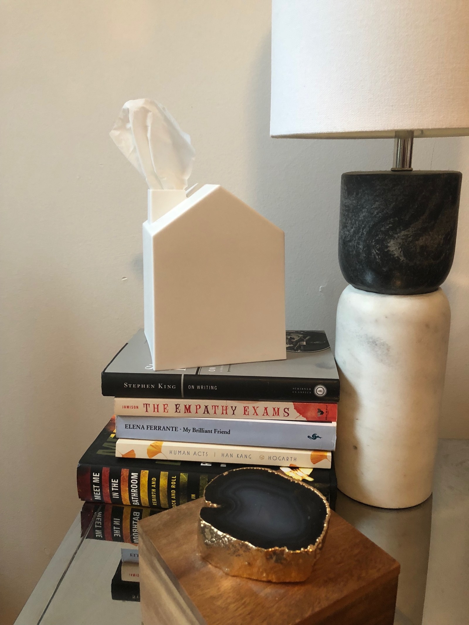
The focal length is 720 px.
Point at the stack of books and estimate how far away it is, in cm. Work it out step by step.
Location: (212, 424)
Edges: (81, 459), (338, 396)
Size in the image = √((338 - 81)² + (459 - 396)²) = 265 px
Physical size ≈ 24.9 cm
Distance from the camera = focal length · physical size / size in the image = 720 · 24.9 / 265 = 67.7 cm
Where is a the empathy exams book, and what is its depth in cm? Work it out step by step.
Location: (224, 410)
Edges: (114, 406), (335, 412)
Size in the image = √((335 - 114)² + (412 - 406)²) = 221 px
Physical size ≈ 20.7 cm
Distance from the camera = focal length · physical size / size in the image = 720 · 20.7 / 221 = 67.4 cm
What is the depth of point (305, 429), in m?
0.670
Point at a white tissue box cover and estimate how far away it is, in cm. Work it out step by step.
Location: (213, 283)
Edges: (209, 184), (214, 364)
Size in the image = √((214 - 209)² + (364 - 184)²) = 180 px
Physical size ≈ 17.0 cm
Distance from the camera = focal length · physical size / size in the image = 720 · 17.0 / 180 = 68.0 cm
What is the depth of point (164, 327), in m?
0.676
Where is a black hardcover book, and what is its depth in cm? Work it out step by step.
Location: (153, 480)
Edges: (76, 478), (333, 482)
Size in the image = √((333 - 76)² + (482 - 478)²) = 257 px
Physical size ≈ 24.2 cm
Distance from the camera = focal length · physical size / size in the image = 720 · 24.2 / 257 = 67.8 cm
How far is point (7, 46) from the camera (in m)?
0.802
